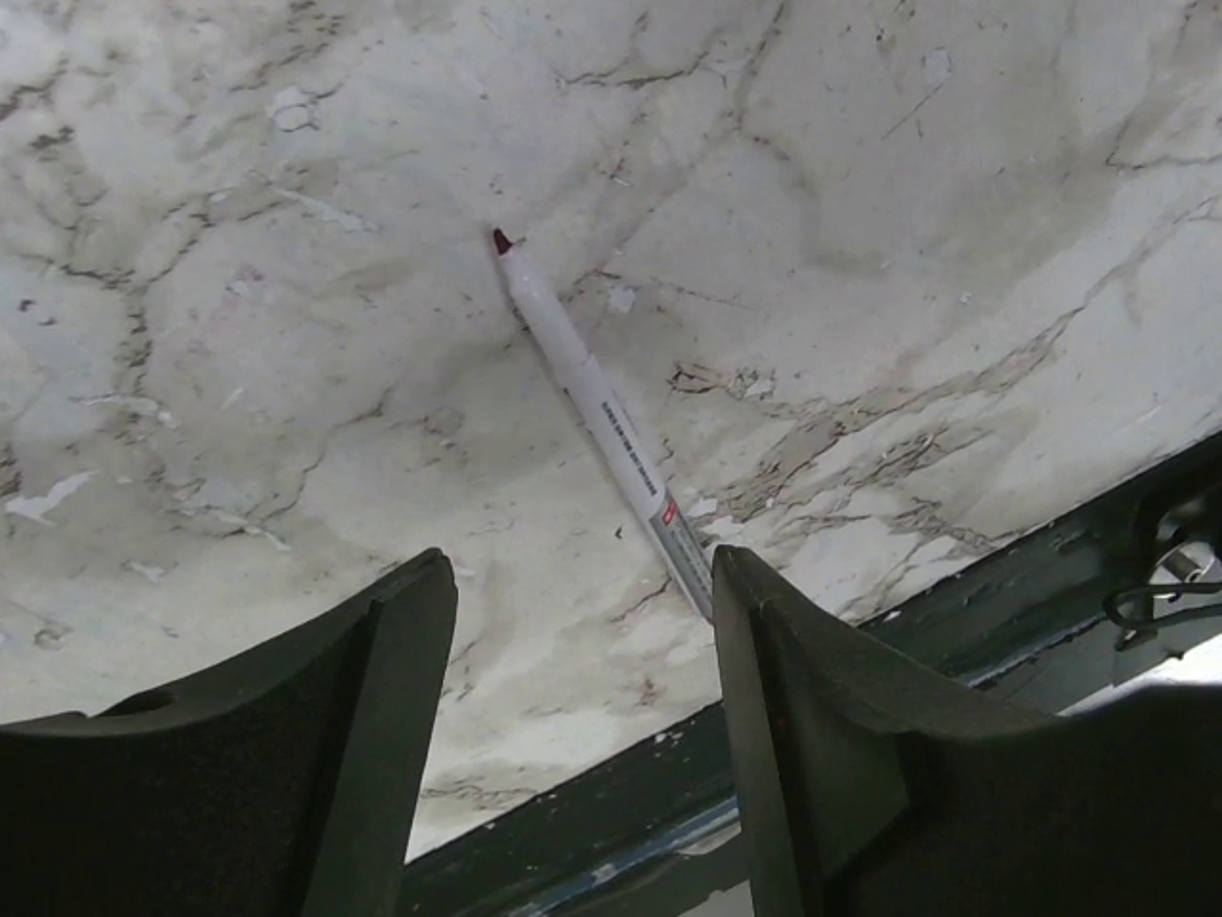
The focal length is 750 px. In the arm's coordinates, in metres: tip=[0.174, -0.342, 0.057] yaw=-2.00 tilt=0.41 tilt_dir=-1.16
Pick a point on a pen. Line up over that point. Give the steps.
Pen: pixel (575, 367)
Going straight down, the gripper lands at: (539, 453)
Gap right in the picture ~ 0.010 m
Gap up in the picture ~ 0.022 m
Picture right, in the arm's axes = (cos(yaw), sin(yaw)) = (cos(-2.00), sin(-2.00)) = (-0.416, -0.909)
Picture up, in the arm's axes = (-sin(yaw), cos(yaw)) = (0.909, -0.416)
Move = gap right * picture right + gap up * picture up = 0.010 * (-0.416, -0.909) + 0.022 * (0.909, -0.416) = (0.016, -0.018) m
Target = tip + move = (0.174, -0.342) + (0.016, -0.018) = (0.190, -0.360) m
Distance to move = sqrt(0.016**2 + (-0.018)**2) = 0.024 m
Lined up before moving (within 0.02 m)? 0.024 >= 0.02, so no
